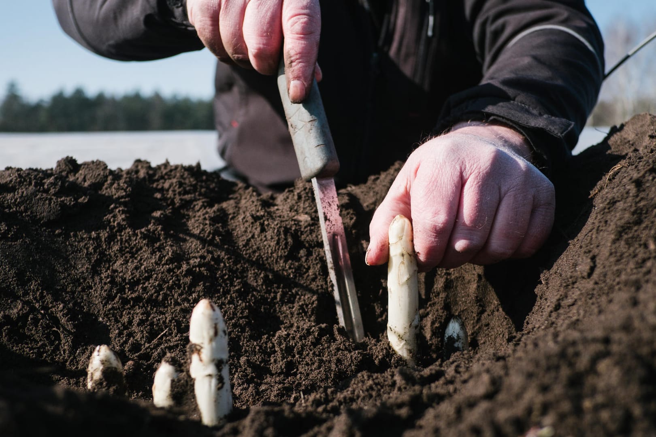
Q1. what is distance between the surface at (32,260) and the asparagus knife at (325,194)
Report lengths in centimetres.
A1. 18.3 centimetres.

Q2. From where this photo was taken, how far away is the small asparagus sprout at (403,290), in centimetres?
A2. 29.7 centimetres.

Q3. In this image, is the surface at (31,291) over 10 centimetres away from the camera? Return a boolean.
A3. True

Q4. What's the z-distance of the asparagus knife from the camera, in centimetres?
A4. 33.6 centimetres.

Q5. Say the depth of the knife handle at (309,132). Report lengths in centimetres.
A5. 32.6 centimetres.

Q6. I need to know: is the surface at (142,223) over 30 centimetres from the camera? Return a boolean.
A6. True

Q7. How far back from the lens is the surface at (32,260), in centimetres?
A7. 32.8 centimetres.

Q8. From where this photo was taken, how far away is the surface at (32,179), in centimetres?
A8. 35.7 centimetres.

